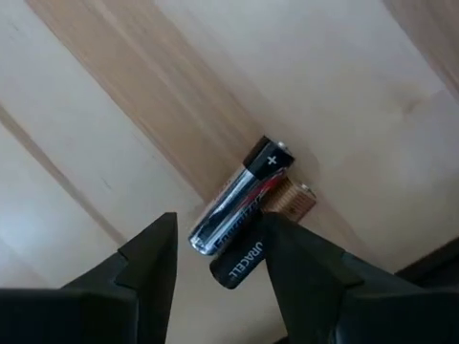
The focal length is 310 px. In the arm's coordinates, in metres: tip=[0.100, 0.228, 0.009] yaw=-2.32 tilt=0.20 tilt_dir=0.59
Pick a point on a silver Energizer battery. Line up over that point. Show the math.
Silver Energizer battery: pixel (269, 159)
Where the gripper would land: (222, 225)
Gap right in the image ≈ 0.014 m
Gap up in the image ≈ 0.024 m
Image right, in the arm's axes = (cos(yaw), sin(yaw)) = (cos(-2.32), sin(-2.32)) = (-0.681, -0.732)
Image up, in the arm's axes = (-sin(yaw), cos(yaw)) = (0.732, -0.681)
Move = gap right × image right + gap up × image up = 0.014 × (-0.681, -0.732) + 0.024 × (0.732, -0.681) = (0.008, -0.027) m
Target = tip + move = (0.100, 0.228) + (0.008, -0.027) = (0.108, 0.201) m
Distance to move = √(0.008² + (-0.027)²) = 0.028 m
Lined up before the move (within 0.02 m)? 0.028 ≥ 0.02, so no
